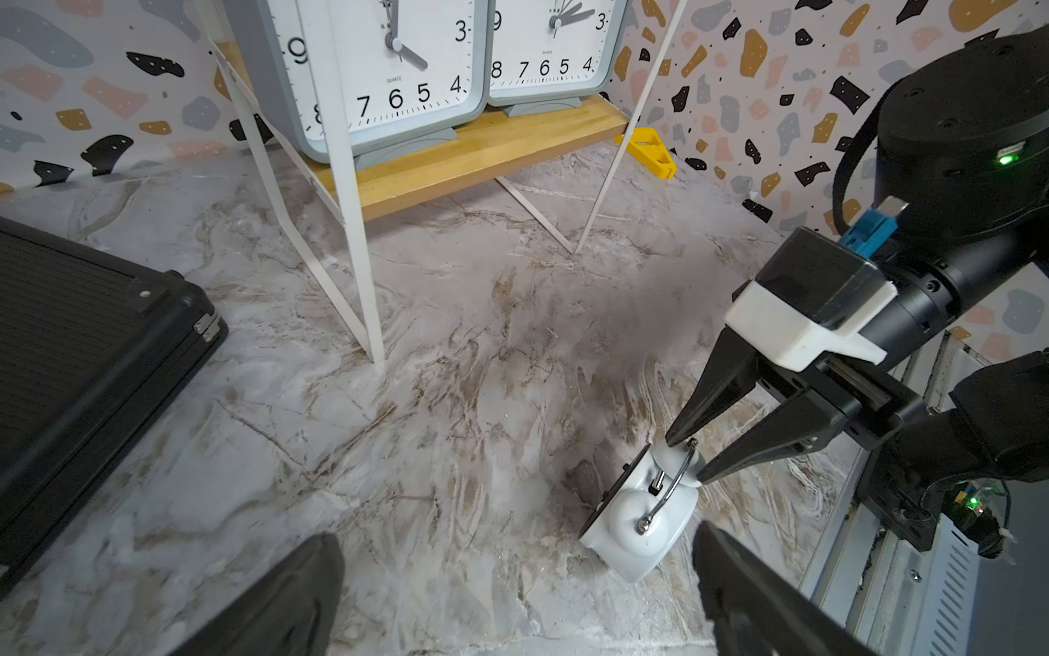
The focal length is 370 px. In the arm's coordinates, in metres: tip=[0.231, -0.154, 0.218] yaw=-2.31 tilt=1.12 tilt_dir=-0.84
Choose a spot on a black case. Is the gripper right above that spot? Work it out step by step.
Black case: at (111, 331)
Where the gripper would land: (455, 604)
Gap right in the picture: about -0.251 m
Gap up in the picture: about 0.137 m
Picture right, in the arm's axes = (cos(yaw), sin(yaw)) = (cos(-2.31), sin(-2.31)) = (-0.674, -0.739)
Picture up, in the arm's axes = (-sin(yaw), cos(yaw)) = (0.739, -0.674)
Move = gap right * picture right + gap up * picture up = -0.251 * (-0.674, -0.739) + 0.137 * (0.739, -0.674) = (0.270, 0.093) m
Goal = tip + move = (0.231, -0.154) + (0.270, 0.093) = (0.501, -0.061) m
Distance to move = sqrt(0.270^2 + 0.093^2) = 0.286 m
Lined up (within 0.02 m)? 0.286 >= 0.02, so no
